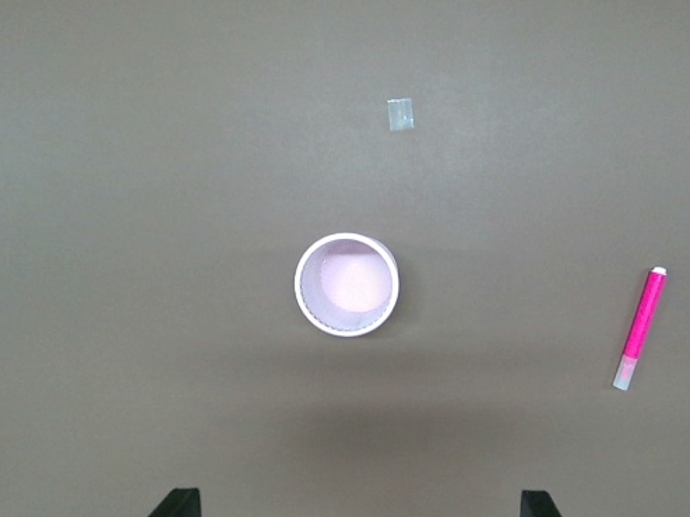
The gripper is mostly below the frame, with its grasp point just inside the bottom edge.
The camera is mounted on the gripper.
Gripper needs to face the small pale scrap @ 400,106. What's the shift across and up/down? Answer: right by 1 centimetre, up by 22 centimetres
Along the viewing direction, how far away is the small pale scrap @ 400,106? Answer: 54 centimetres
